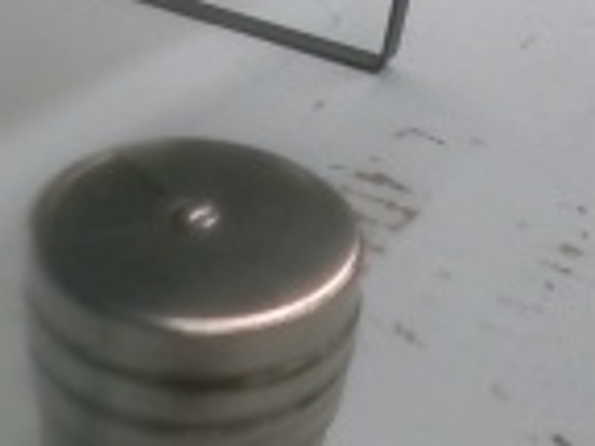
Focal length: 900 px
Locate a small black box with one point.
This photo doesn't show any small black box.
